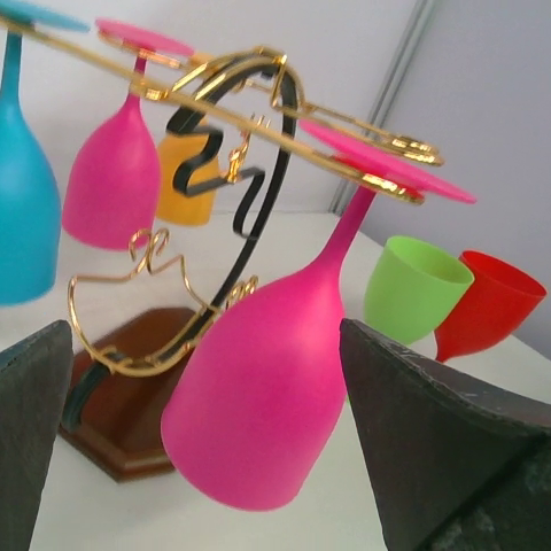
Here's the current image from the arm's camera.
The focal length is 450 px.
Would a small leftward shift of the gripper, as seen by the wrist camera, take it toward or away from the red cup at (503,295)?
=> Away from.
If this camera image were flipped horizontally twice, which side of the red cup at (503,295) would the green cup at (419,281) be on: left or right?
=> Left.
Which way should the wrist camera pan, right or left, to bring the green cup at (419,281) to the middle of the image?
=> Right.
